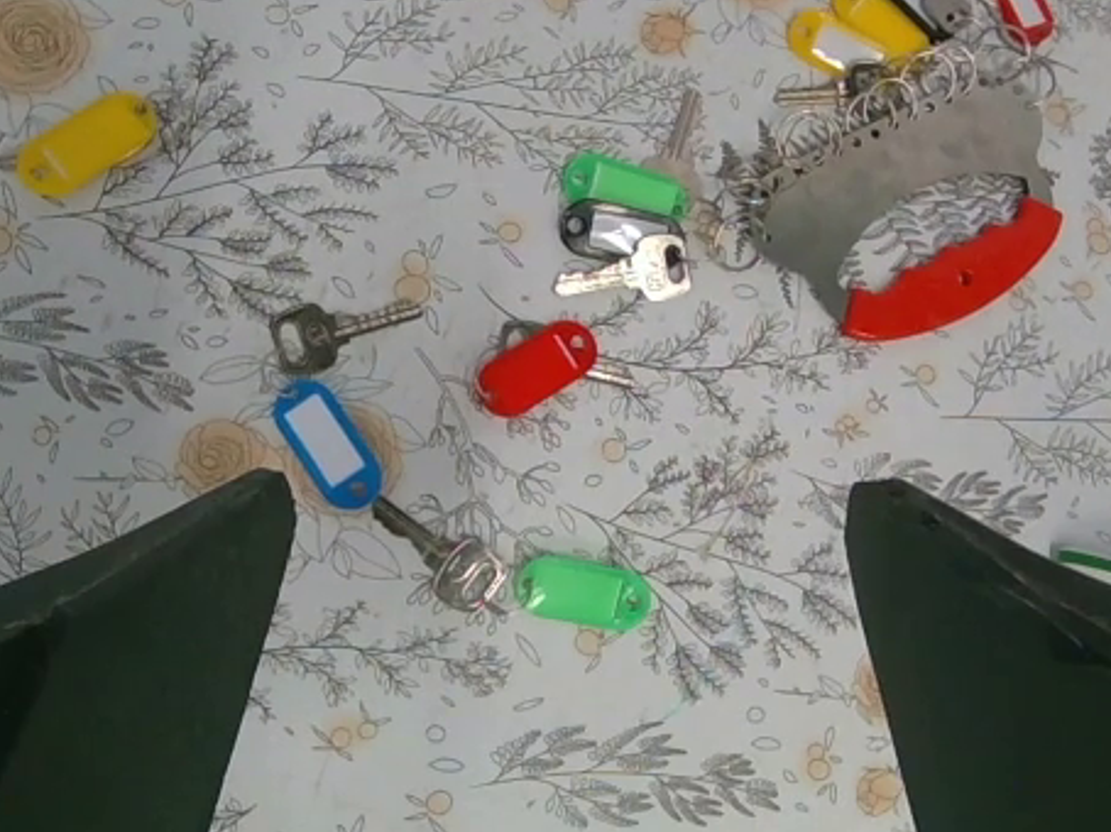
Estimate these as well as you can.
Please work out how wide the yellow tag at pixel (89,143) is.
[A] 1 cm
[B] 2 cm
[B]
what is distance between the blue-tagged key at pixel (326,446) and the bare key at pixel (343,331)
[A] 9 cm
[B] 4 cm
[B]
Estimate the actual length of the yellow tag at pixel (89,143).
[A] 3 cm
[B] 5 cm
[B]
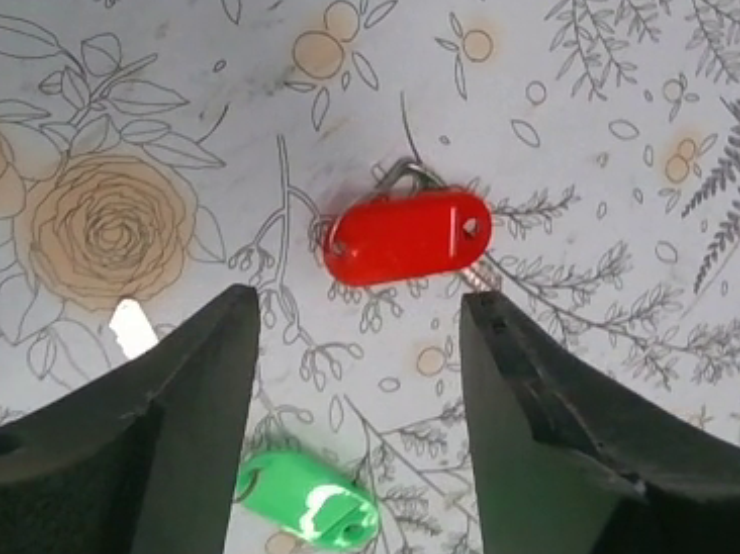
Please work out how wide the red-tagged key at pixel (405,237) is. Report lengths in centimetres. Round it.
3 cm
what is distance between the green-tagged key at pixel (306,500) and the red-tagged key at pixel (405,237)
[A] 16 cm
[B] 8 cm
[B]
